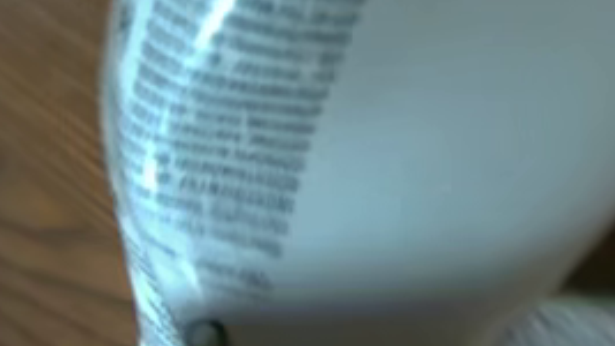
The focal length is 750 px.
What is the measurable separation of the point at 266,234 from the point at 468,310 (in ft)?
0.087

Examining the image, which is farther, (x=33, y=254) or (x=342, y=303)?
(x=33, y=254)

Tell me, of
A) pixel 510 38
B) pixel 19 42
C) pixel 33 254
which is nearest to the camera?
pixel 510 38

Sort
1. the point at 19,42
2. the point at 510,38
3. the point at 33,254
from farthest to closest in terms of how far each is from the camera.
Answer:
1. the point at 33,254
2. the point at 19,42
3. the point at 510,38

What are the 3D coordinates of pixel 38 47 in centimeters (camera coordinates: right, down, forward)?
(-5.3, -2.5, 14.7)

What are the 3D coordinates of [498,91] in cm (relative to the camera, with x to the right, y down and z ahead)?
(1.9, -0.8, 7.5)

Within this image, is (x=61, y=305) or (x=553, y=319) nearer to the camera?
(x=553, y=319)

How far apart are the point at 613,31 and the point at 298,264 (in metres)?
0.040

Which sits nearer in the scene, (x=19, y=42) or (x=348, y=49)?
(x=348, y=49)

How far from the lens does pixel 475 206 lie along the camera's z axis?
8.1 cm

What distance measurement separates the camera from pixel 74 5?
13.7 centimetres

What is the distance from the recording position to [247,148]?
0.257 feet

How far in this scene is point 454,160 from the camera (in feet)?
0.256

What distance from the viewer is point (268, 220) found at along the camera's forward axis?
8.0 cm

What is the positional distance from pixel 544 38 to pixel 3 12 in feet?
0.377

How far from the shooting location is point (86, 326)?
17.4 centimetres

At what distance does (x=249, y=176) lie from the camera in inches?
3.11

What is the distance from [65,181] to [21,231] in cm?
2.5

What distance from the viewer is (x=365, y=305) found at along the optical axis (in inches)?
3.27

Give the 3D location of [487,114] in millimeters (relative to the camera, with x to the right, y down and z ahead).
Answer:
(18, -6, 76)

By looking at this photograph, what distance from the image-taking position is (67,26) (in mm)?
140
